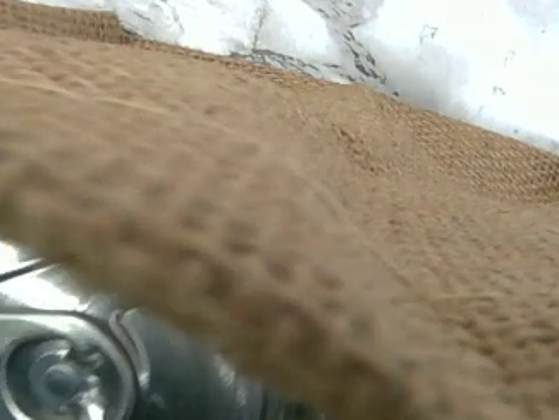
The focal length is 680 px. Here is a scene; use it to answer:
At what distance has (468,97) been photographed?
178 mm

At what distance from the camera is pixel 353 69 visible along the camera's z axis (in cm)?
17.7

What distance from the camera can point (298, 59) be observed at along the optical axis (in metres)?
0.18

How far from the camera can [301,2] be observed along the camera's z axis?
0.17m

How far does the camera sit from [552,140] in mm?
179

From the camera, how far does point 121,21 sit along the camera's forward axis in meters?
0.17

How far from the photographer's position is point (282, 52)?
0.577 ft

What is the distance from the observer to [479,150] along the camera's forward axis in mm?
167
